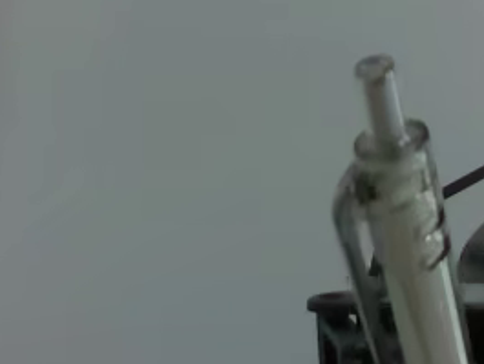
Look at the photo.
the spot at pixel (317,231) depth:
800 millimeters.
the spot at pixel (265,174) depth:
784 millimeters.
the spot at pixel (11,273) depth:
804 millimeters.
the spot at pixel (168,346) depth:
826 millimeters.
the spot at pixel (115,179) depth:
782 millimeters.
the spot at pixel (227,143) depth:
776 millimeters.
